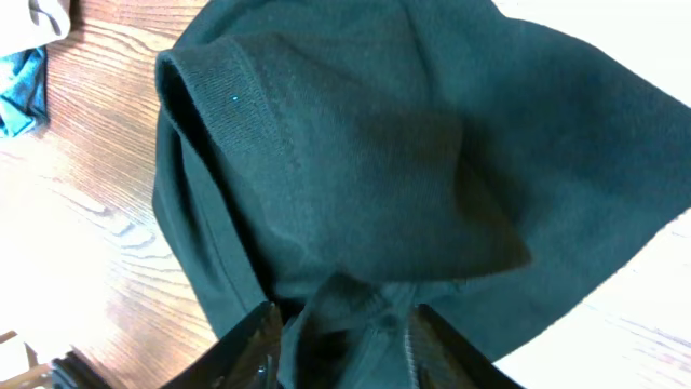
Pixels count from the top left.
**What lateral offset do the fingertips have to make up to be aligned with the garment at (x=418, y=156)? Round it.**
3cm right.

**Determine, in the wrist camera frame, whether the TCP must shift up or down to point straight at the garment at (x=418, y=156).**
Up.

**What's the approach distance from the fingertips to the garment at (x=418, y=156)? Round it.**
5cm.

